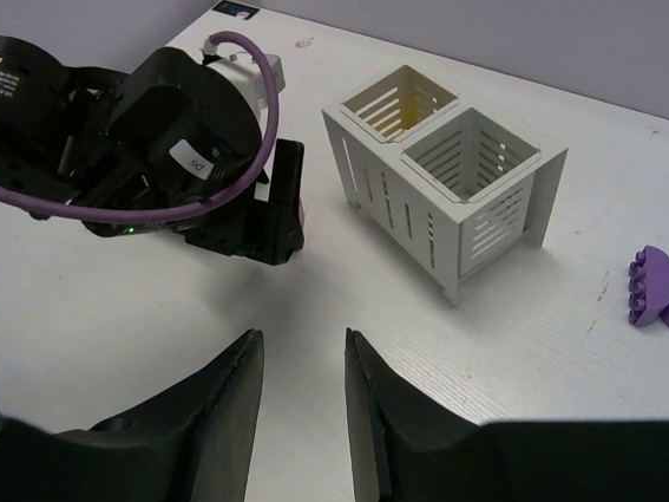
1. Which direction, right or left, would you tug the white box at (453,175) to get it farther from the middle of the image?
right
2. From the camera's view, to sweep the purple lego at (651,285) away from the gripper, do you sweep to the left?
no
